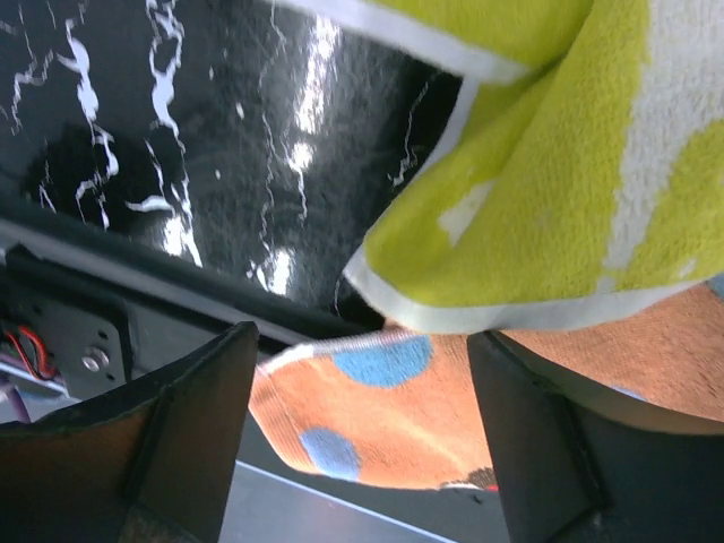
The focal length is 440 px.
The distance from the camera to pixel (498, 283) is 5.0 inches.
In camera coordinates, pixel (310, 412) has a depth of 8.5 inches.
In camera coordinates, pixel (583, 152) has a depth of 4.1 inches.
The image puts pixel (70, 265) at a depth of 9.3 inches.
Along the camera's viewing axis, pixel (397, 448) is 8.5 inches out.
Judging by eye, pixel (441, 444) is 8.2 inches from the camera.
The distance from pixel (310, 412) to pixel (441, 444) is 2.5 inches.
